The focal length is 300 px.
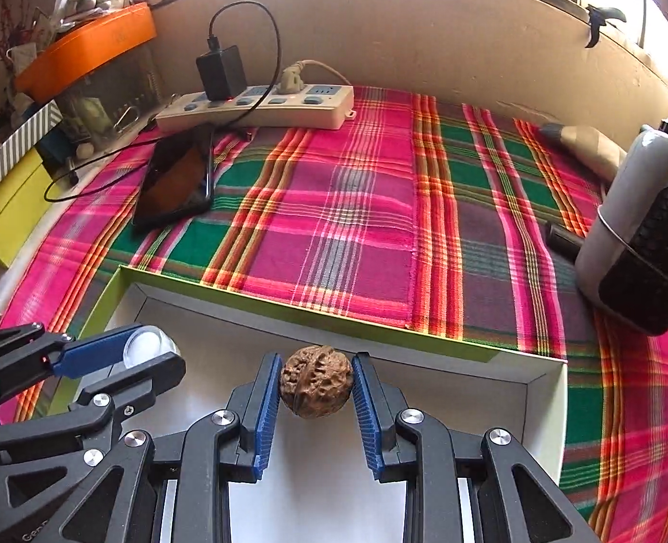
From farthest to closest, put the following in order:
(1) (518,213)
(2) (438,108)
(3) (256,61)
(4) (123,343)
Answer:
(3) (256,61) > (2) (438,108) > (1) (518,213) > (4) (123,343)

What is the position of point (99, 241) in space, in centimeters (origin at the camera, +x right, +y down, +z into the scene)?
(-20.9, -3.1, 20.4)

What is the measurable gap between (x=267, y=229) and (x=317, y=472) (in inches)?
5.91

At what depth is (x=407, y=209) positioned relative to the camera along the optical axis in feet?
0.661

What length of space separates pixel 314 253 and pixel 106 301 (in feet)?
0.429

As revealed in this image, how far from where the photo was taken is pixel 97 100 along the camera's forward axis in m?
0.283

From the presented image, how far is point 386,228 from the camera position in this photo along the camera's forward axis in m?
0.192

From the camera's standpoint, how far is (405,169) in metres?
0.232

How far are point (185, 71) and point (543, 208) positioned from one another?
547mm

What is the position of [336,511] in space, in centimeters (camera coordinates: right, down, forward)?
(0.3, 10.5, 9.9)

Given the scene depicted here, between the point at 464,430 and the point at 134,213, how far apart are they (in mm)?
280

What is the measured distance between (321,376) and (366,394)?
0.80 inches

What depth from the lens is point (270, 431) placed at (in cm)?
8.2

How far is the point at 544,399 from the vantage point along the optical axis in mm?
104

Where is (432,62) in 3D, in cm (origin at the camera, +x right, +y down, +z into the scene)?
(14.1, -29.0, 31.8)

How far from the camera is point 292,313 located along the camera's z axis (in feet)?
0.415

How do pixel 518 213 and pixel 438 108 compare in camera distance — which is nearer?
pixel 518 213

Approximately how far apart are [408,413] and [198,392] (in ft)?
0.356

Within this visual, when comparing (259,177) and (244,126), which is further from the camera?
(244,126)

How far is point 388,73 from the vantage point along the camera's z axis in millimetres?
348

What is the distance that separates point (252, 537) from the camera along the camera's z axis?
9.0 centimetres

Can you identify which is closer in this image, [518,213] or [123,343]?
[123,343]

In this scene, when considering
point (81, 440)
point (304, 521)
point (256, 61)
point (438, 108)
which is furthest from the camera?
point (256, 61)
